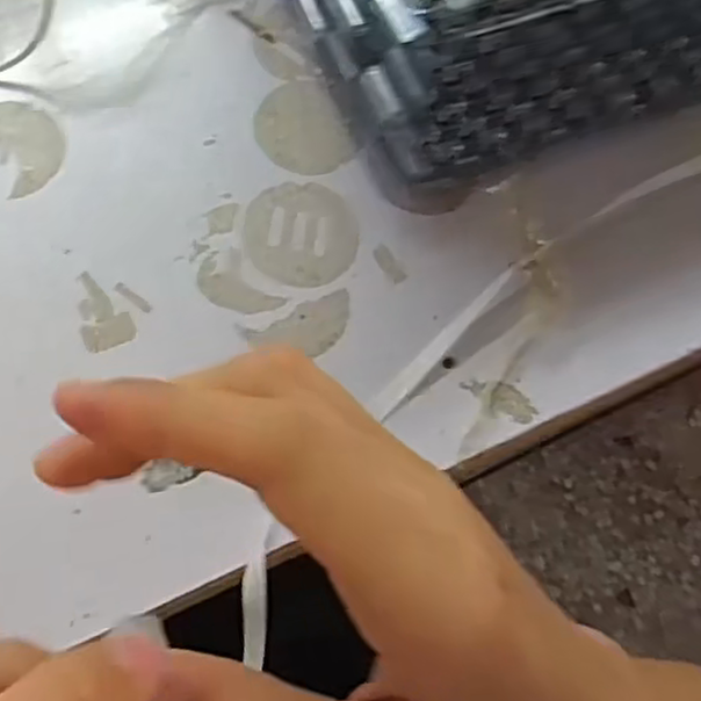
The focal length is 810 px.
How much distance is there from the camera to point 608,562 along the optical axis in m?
1.13

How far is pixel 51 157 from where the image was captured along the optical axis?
1.216ft

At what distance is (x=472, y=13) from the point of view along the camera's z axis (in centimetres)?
32.9

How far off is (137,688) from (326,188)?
1.009 ft

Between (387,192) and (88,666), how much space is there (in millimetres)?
317

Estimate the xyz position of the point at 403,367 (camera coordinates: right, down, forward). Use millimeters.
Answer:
(21, 6, 375)

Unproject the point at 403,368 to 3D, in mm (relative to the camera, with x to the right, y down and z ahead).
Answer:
(21, 7, 374)

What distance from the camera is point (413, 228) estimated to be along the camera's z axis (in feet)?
1.30

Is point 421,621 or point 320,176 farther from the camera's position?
point 320,176

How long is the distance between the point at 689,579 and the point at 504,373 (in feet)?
2.92

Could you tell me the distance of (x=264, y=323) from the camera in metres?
0.37

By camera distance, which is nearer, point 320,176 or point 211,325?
point 211,325

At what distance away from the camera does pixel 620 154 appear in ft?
1.39

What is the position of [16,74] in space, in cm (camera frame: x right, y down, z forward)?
(-17.5, -14.6, 39.2)

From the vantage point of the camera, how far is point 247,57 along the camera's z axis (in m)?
0.41

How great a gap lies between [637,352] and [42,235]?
278mm

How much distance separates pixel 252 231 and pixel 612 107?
187mm

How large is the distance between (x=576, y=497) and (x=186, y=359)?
0.91 m

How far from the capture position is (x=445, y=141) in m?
0.38

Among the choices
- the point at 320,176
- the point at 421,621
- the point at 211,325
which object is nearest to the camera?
the point at 421,621

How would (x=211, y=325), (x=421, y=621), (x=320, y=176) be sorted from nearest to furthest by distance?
(x=421, y=621)
(x=211, y=325)
(x=320, y=176)

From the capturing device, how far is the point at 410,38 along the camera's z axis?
328mm
